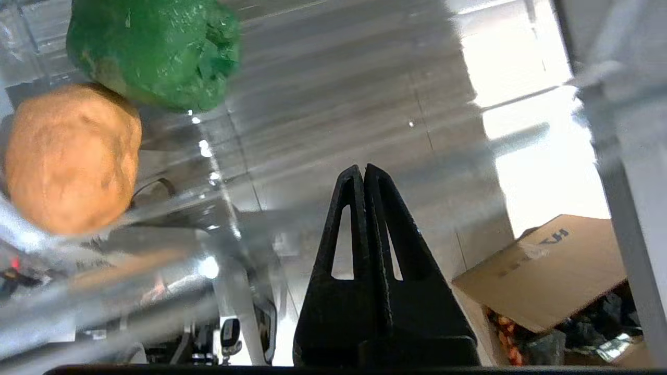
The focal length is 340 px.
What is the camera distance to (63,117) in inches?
7.06

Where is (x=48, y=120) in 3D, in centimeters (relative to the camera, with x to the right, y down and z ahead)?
(-15.2, -3.6, 17.7)

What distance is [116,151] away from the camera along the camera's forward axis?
199 mm

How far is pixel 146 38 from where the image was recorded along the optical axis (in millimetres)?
173

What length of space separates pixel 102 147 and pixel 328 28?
10.53 inches

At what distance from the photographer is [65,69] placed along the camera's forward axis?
0.270 m

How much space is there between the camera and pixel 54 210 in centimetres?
17.9

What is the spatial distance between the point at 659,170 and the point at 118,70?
371mm

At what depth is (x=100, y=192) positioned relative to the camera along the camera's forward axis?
19.3 centimetres

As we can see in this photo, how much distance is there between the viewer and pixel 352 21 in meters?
0.370

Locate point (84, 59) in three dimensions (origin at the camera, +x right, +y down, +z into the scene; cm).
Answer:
(-13.7, -7.1, 18.2)

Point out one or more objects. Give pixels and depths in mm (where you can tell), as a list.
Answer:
- tan potato (71, 157): 180 mm
- cardboard box (546, 266)

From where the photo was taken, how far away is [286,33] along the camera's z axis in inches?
13.45
